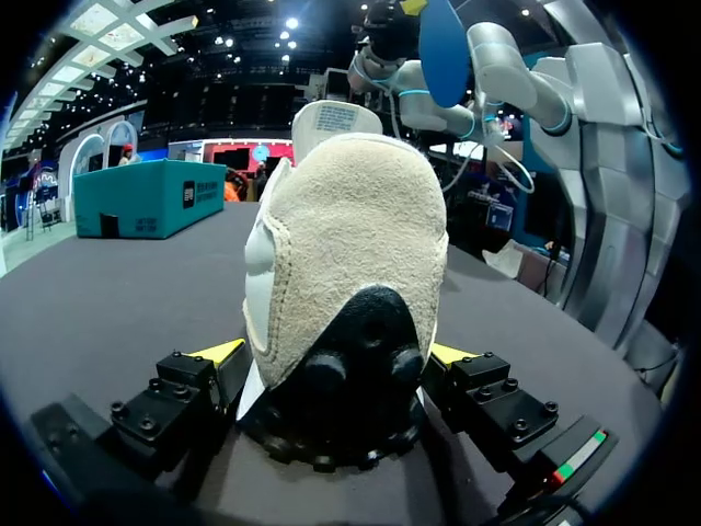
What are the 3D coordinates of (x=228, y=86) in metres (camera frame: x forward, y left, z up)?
(4.431, 3.160, 4.869)

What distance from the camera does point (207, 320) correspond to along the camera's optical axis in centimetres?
15.4

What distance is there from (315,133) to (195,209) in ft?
1.376

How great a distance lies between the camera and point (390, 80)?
389 millimetres

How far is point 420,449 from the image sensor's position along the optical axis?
0.079 meters

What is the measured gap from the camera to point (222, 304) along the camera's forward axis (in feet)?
0.589

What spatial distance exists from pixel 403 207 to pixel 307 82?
6.924 meters

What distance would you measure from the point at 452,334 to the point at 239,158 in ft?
21.492

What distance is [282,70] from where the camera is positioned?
4594 mm

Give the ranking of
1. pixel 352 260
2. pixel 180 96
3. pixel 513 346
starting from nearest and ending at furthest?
pixel 352 260
pixel 513 346
pixel 180 96

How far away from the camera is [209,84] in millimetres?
4259

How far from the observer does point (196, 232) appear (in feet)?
1.227

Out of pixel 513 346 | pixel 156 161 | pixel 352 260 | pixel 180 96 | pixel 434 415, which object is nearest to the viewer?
pixel 352 260

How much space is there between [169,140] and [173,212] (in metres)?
7.166

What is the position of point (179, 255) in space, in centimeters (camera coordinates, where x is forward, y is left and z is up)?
(26.2, 22.5, 0.9)

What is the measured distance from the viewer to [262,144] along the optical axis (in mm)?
5313

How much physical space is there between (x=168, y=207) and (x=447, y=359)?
439 millimetres

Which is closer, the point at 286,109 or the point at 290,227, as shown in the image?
the point at 290,227

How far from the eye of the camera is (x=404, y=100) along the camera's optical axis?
0.435 meters

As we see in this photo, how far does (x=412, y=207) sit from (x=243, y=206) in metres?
0.774

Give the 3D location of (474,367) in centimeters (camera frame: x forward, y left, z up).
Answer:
(6.9, -4.8, -3.9)

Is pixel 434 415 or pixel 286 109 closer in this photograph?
pixel 434 415

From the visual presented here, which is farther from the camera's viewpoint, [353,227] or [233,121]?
[233,121]
